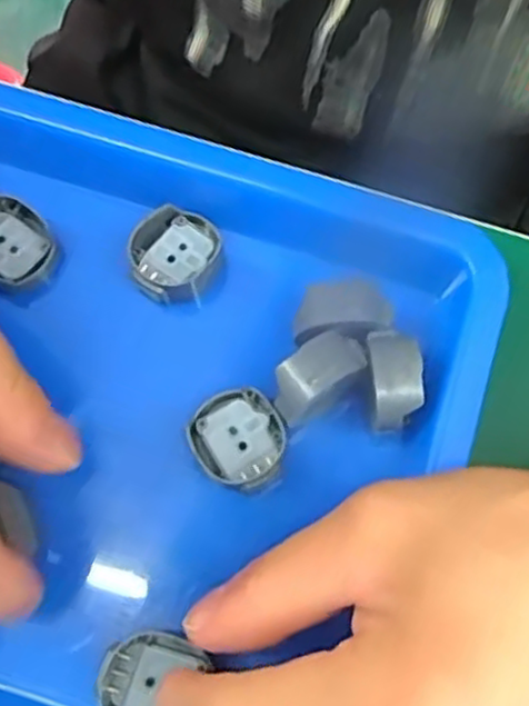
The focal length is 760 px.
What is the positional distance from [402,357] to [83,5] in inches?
11.44

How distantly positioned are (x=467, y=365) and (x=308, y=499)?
0.196 feet

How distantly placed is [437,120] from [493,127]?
2.1 cm

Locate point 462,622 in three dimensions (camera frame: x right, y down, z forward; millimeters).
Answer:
(37, 50, 141)

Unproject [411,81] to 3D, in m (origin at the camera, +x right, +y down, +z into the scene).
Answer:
(0.052, -0.095, 0.258)

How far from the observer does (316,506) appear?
0.720 ft

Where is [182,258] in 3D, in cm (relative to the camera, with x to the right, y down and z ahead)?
(-2.4, -2.9, 23.7)

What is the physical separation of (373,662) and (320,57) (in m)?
0.20

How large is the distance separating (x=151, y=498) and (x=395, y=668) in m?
0.11

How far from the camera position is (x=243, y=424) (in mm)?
221

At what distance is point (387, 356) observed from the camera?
208 millimetres

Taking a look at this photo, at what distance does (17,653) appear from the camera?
0.21 metres

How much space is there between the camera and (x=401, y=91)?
26.3 centimetres

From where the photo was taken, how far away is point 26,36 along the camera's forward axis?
4.192 ft

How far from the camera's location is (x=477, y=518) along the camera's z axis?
0.514ft

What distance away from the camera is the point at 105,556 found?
0.22 meters

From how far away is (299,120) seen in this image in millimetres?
300
